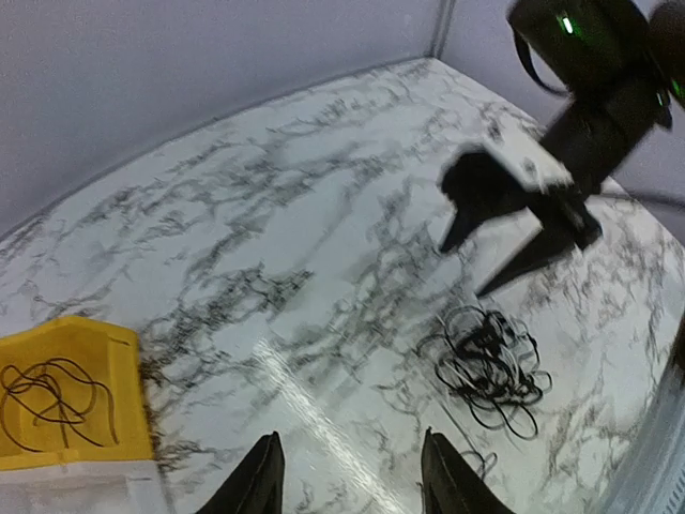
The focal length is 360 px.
[request] Locate a yellow bin and estimate the distance from the camera (cm).
[reply] (96, 341), 26.3 cm
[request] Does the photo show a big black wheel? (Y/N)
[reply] N.
[request] Determine the additional camera distance of pixel (90, 289) over pixel (647, 121). (in cm)
[reply] 17.6
